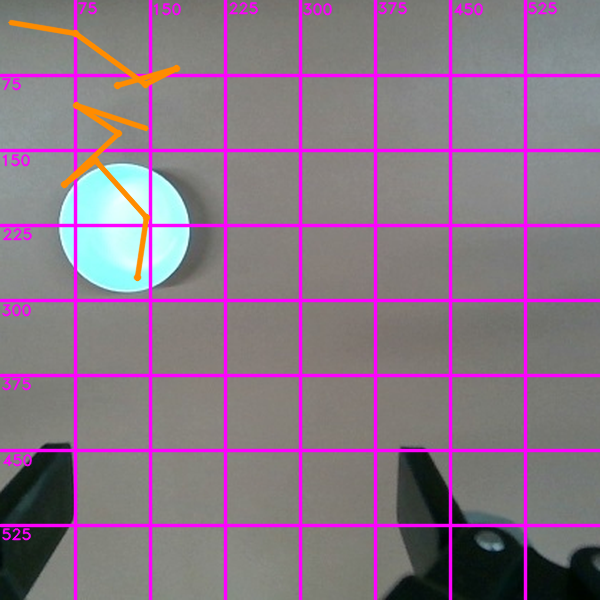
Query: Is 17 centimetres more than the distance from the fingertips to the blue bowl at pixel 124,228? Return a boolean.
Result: False
